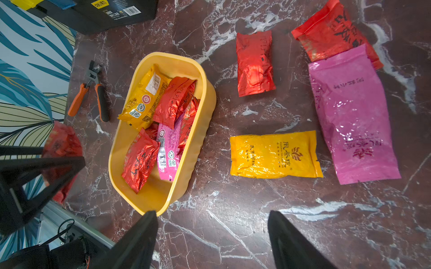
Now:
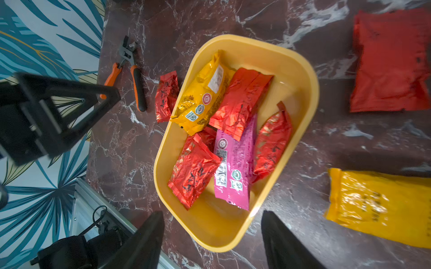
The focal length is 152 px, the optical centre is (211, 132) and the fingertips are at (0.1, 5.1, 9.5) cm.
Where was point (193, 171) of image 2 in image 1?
[137, 156]
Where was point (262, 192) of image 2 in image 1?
[181, 158]
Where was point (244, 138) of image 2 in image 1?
[176, 126]
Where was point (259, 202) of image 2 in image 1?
[180, 167]
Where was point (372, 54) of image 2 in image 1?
[242, 58]
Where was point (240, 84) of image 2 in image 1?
[173, 87]
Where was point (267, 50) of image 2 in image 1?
[180, 60]
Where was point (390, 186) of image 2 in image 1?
[257, 139]
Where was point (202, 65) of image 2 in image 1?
[143, 75]
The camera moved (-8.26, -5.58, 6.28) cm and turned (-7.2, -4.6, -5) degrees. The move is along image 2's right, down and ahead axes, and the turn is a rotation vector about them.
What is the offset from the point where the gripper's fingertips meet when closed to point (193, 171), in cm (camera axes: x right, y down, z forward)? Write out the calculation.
Match in image 1: (137, 156)
Lens distortion: small
Without the rotation = (137, 156) rotated by (7.2, 4.6, 5) degrees = (151, 131)
Parallax in x = 151 - 193 = -42 px
Pixels from centre = 151 - 211 = -60 px
Depth = (focal length * move right - pixels from centre * move ahead) / parallax = (152 * (-8.26) - (-60) * 6.28) / (-42) = (-1255.52 - (-376.8)) / (-42) = -878.72 / (-42) = 20.9 cm
Right of the camera ~ -2.5 cm
Down from the camera ~ 5.1 cm
Offset = (right, down, depth) - fingertips = (-2.5, 5.1, 20.9) - (0.1, 5.1, 9.5) = (-2.6, 0.0, 11.4) cm
Would closing now pinch that exact spot? no
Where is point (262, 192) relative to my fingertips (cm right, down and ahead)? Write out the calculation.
Match in image 1: (181, 158)
Lens distortion: small
Without the rotation = (181, 158) rotated by (7.2, 4.6, 5) degrees = (193, 136)
Parallax in x = 193 - 262 = -69 px
Pixels from centre = 193 - 211 = -18 px
Depth = (focal length * move right - pixels from centre * move ahead) / parallax = (152 * (-8.26) - (-18) * 6.28) / (-69) = (-1255.52 - (-113.04)) / (-69) = -1142.48 / (-69) = 16.6 cm
Right of the camera ~ 5.7 cm
Down from the camera ~ 6.2 cm
Offset = (right, down, depth) - fingertips = (5.7, 6.2, 16.6) - (0.1, 5.1, 9.5) = (5.6, 1.1, 7.1) cm
Would closing now pinch that exact spot? no
